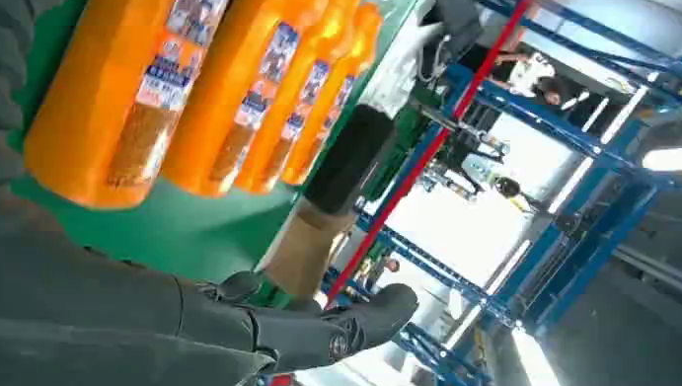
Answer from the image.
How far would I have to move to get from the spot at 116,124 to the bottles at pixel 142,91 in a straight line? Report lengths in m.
0.028 meters

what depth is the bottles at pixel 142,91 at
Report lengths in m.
0.273 meters

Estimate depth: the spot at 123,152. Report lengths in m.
0.283 meters

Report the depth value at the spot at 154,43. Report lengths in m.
0.265 meters

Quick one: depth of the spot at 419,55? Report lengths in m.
1.153 meters

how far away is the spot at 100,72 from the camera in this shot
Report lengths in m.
0.260 meters

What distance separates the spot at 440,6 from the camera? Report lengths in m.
0.961 meters

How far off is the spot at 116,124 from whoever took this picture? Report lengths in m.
0.273 meters

